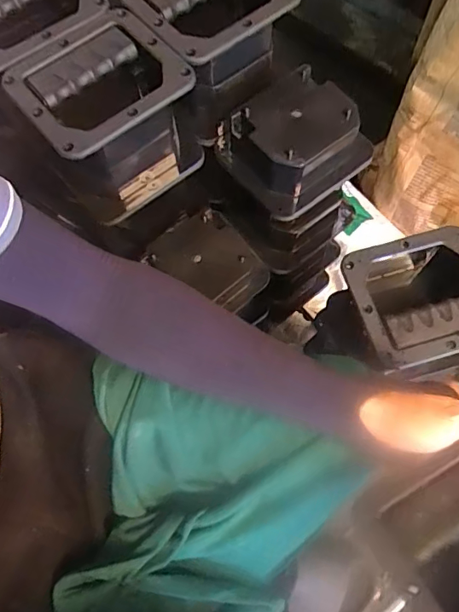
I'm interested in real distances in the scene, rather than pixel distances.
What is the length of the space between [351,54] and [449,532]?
1.089m

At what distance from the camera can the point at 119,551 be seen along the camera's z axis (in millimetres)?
438

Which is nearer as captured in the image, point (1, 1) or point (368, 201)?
point (1, 1)

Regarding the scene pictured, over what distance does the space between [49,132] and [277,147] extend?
22.2cm

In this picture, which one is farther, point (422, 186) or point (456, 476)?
point (422, 186)

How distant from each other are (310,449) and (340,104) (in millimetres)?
357

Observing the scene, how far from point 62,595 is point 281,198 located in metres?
0.444

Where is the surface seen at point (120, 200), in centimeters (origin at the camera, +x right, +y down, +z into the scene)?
(-12.2, -11.8, 54.8)

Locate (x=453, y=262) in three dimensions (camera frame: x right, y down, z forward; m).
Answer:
(0.462, -0.090, 1.006)

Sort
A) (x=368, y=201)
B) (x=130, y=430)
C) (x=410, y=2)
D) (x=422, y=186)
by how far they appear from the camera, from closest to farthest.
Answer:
(x=130, y=430) → (x=422, y=186) → (x=368, y=201) → (x=410, y=2)

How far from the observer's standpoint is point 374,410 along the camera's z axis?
360mm

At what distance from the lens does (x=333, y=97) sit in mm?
529

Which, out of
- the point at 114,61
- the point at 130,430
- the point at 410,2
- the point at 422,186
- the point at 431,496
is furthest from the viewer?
the point at 410,2

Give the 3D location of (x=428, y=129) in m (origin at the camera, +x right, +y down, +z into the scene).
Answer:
(0.321, -0.285, 0.786)

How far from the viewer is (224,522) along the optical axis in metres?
0.430

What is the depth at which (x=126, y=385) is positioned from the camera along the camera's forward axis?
1.484 ft

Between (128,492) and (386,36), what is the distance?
111.1 cm

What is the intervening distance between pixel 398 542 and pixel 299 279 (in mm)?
446

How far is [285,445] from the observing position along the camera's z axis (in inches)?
16.48

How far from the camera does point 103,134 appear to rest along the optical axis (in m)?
0.442

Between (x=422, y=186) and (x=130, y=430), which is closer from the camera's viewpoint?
(x=130, y=430)

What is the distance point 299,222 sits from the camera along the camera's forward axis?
0.598 meters

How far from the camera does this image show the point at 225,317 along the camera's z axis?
40.2 centimetres
